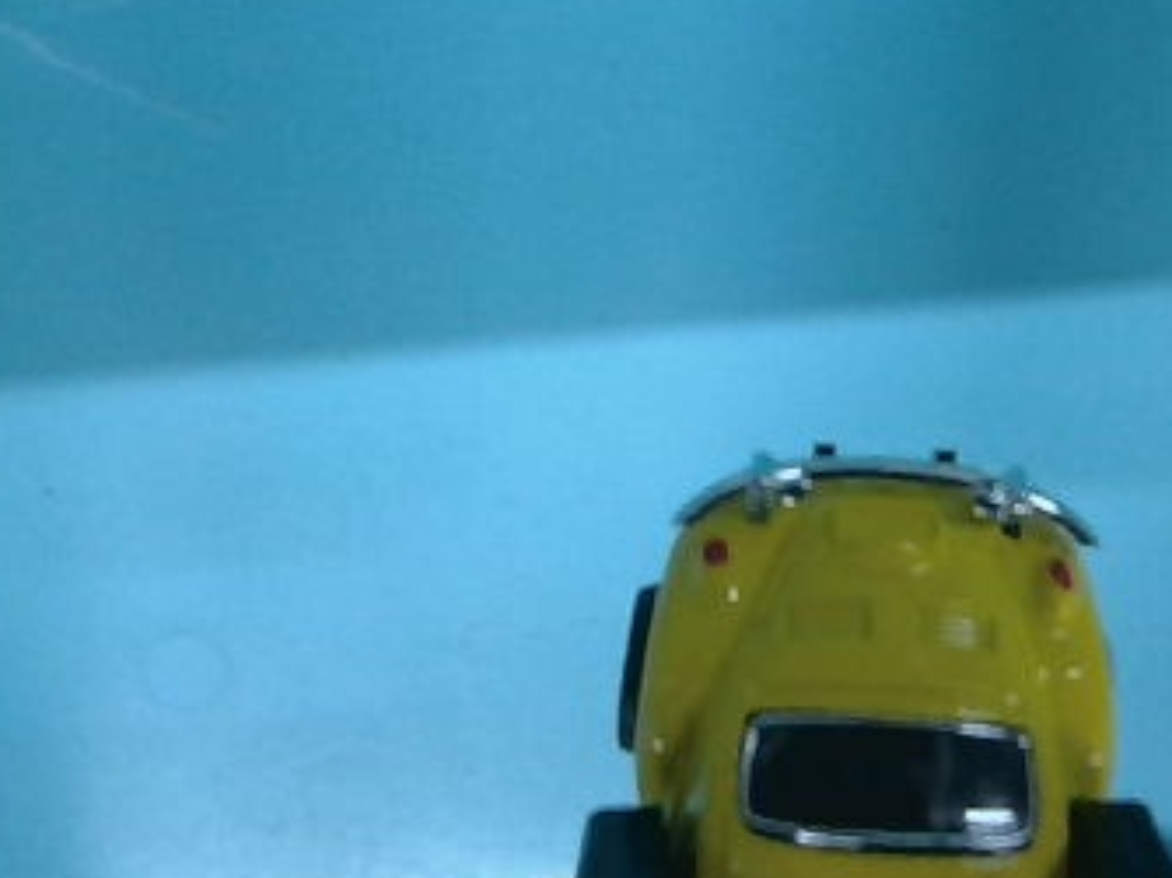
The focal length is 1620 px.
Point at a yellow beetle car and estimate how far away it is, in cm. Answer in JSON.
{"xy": [865, 673], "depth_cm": 14.5}
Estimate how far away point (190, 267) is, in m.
0.24
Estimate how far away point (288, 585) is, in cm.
25.8
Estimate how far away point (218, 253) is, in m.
0.24
